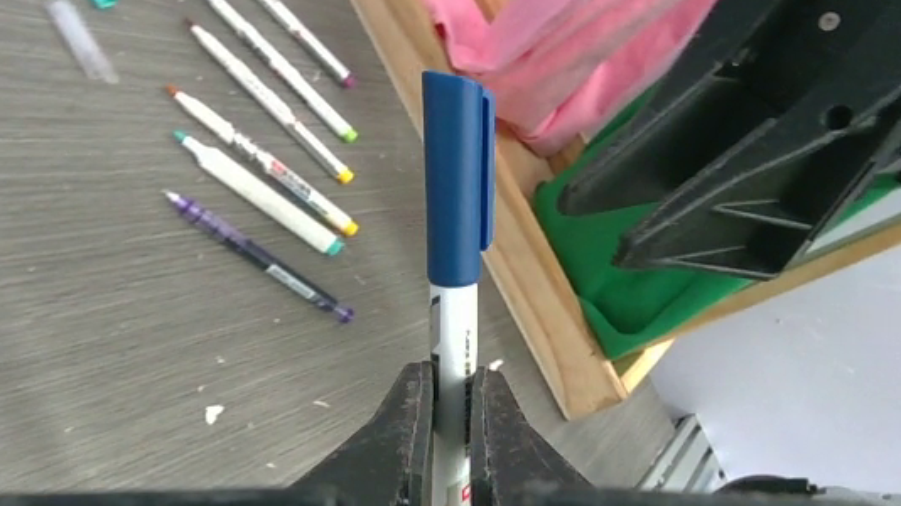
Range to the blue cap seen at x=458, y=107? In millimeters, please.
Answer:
122
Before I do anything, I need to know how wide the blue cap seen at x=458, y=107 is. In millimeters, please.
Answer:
13
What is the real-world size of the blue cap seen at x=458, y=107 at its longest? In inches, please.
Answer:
1.6
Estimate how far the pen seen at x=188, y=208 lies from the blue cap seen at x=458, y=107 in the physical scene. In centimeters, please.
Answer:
25.0
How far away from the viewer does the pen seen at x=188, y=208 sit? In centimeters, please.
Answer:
33.1
